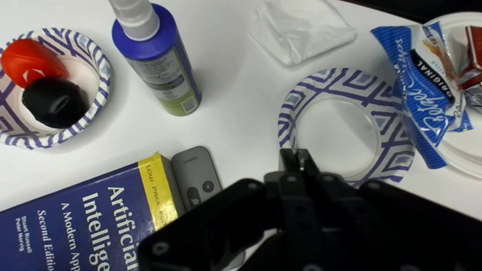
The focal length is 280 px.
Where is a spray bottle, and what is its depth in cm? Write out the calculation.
Location: (146, 38)
Edge pixels: (130, 63), (183, 44)
Apparent size = sqrt((183 - 130)^2 + (63 - 44)^2) = 56 px
Actual size: about 4.6 cm
Depth = focal length * actual size / apparent size = 280 * 4.6 / 56 = 23.0 cm
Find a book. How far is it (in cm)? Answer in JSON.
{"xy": [77, 230], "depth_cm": 26.8}
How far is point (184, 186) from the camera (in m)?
0.31
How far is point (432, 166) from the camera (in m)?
0.25
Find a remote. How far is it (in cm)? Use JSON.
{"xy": [193, 166], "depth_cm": 31.9}
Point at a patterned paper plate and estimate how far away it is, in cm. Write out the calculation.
Location: (348, 130)
Edge pixels: (288, 94), (414, 154)
Apparent size = sqrt((414 - 288)^2 + (154 - 94)^2) = 140 px
Actual size: about 15.3 cm
Depth = focal length * actual size / apparent size = 280 * 15.3 / 140 = 30.6 cm
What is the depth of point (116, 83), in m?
0.35
